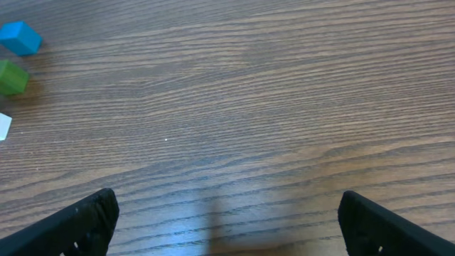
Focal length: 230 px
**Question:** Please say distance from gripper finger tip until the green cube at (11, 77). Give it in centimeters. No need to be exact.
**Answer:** 29 centimeters

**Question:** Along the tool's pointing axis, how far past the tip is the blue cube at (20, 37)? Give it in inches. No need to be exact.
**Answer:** 9 inches

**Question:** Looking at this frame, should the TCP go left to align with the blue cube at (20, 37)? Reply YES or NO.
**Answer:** YES

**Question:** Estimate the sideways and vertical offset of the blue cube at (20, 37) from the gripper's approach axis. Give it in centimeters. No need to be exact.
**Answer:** 25 centimeters left, 4 centimeters up

